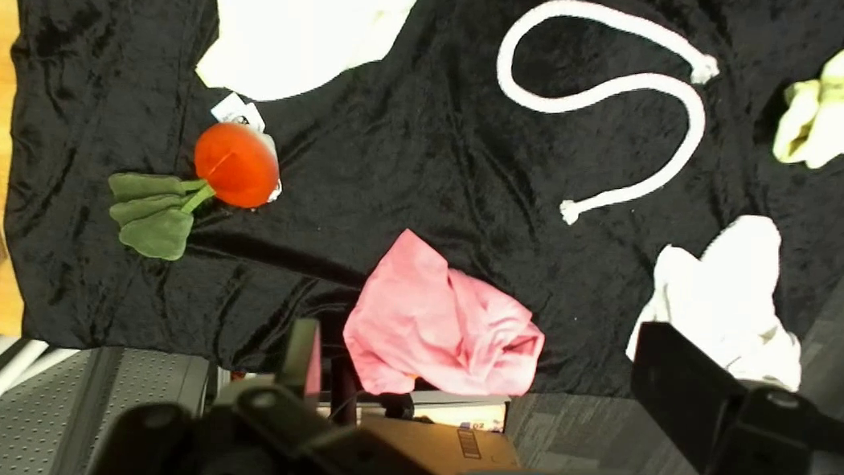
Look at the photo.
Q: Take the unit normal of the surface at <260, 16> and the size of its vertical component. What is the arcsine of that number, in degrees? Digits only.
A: 74
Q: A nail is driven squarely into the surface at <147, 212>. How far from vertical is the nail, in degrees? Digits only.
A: 29
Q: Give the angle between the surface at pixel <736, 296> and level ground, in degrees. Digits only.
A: 7
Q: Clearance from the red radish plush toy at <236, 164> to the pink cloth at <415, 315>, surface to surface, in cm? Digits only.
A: 15.3
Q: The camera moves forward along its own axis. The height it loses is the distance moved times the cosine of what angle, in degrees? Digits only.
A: 28
